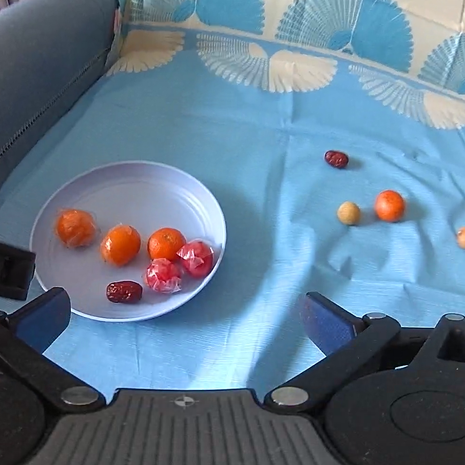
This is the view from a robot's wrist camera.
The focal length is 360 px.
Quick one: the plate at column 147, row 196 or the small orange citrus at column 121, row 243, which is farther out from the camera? the plate
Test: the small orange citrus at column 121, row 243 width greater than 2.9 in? no
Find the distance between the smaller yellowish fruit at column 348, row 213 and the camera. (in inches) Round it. approx. 14 in
